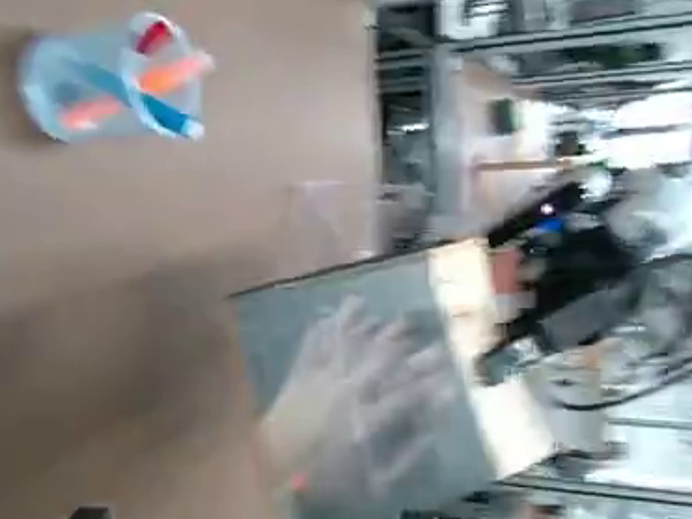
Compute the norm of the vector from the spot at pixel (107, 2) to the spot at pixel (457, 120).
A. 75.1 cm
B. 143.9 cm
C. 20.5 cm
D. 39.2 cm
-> B
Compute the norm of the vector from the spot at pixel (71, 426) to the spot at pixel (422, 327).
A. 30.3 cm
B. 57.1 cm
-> A
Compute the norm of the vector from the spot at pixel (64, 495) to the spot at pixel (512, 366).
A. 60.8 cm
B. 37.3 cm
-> B
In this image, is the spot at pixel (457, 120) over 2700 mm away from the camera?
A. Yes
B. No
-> B
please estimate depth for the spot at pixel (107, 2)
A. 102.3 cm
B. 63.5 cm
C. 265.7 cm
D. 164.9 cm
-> B
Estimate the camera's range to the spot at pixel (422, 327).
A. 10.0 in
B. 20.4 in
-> B
